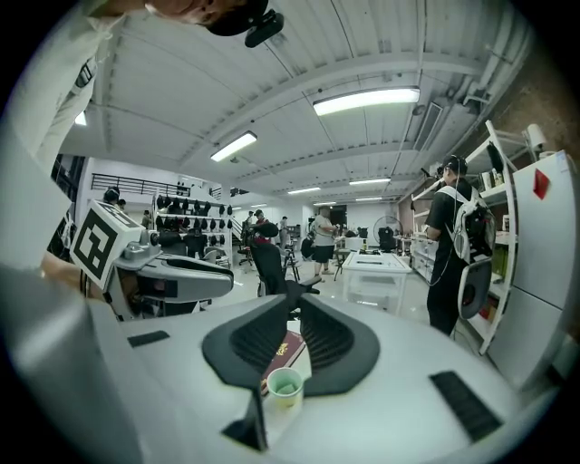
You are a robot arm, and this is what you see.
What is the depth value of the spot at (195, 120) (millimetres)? I'd estimate 1596 mm.
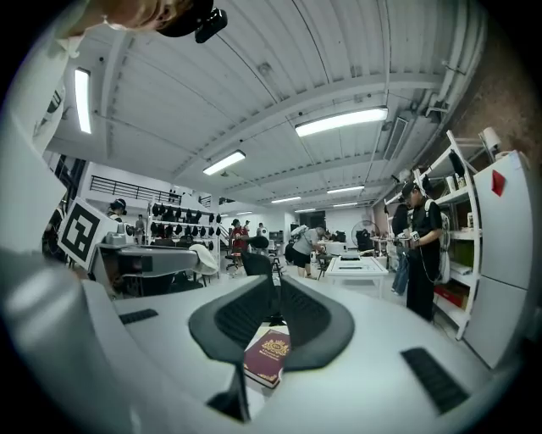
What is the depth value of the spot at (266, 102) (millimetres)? I'd estimate 1416 mm.
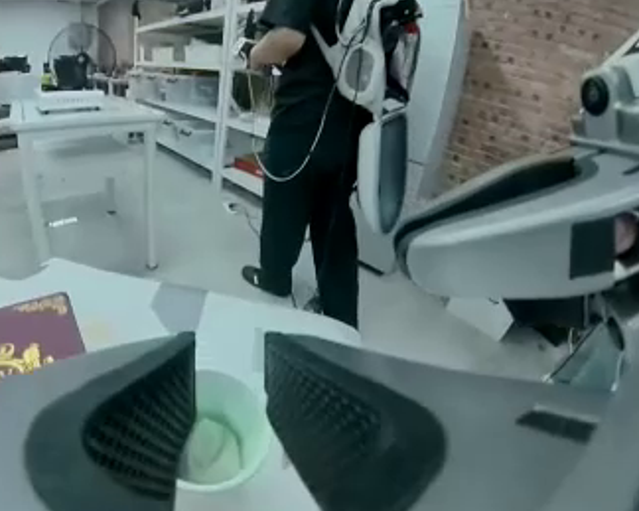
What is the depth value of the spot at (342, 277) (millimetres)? I'd estimate 1259 mm.
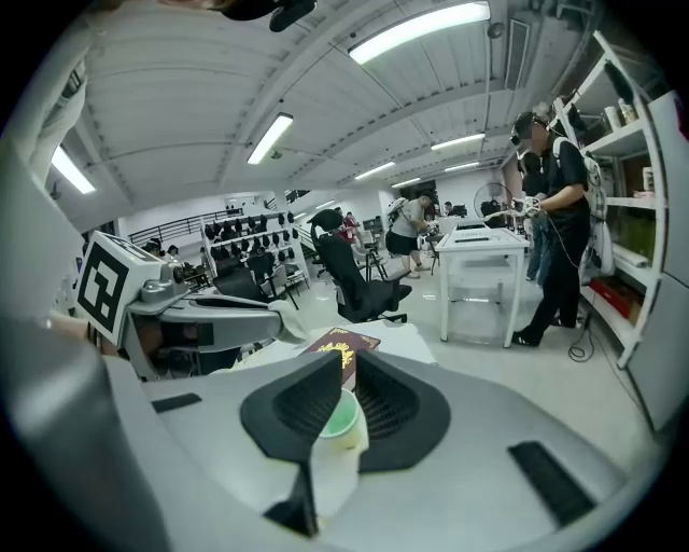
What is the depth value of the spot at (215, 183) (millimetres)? I'd estimate 2787 mm.
